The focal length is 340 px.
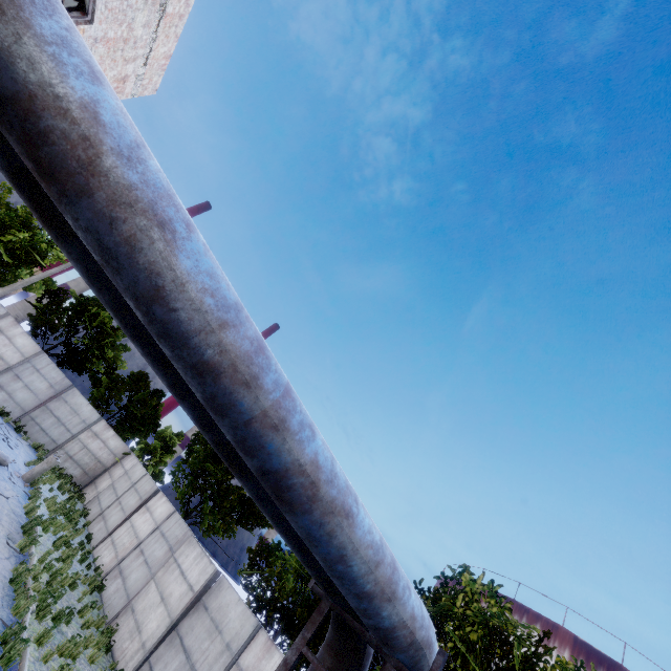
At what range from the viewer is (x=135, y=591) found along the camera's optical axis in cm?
1295

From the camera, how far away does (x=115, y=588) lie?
1356 centimetres

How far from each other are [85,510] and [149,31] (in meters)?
23.8

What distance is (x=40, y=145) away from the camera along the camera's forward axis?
1.58 meters

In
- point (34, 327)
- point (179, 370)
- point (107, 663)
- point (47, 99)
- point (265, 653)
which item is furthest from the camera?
point (34, 327)

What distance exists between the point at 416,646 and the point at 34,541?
14.8 meters

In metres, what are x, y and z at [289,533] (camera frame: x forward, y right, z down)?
(3.41, -0.46, 2.01)

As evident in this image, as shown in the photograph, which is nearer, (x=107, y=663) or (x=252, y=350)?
(x=252, y=350)

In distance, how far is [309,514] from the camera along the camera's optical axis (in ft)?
8.18

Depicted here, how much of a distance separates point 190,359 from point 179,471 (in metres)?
23.1

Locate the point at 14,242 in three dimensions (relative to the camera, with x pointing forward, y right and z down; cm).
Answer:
(2148, -2058, -594)

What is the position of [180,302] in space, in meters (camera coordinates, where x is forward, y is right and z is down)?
(1.89, -0.87, -0.19)

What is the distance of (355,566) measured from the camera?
2.73 m

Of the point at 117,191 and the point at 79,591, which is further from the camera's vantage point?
the point at 79,591

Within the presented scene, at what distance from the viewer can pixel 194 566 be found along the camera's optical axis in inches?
490

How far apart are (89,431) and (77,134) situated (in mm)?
28248

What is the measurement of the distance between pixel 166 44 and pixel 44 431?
2357 centimetres

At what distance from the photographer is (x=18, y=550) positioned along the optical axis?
1070 centimetres

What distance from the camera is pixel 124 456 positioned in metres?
24.8

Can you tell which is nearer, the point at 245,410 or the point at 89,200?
the point at 89,200

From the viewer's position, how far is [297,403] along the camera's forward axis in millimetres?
2432

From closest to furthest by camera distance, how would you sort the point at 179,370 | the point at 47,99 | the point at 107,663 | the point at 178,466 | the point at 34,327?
1. the point at 47,99
2. the point at 179,370
3. the point at 107,663
4. the point at 178,466
5. the point at 34,327

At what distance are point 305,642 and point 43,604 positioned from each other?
10.5 metres
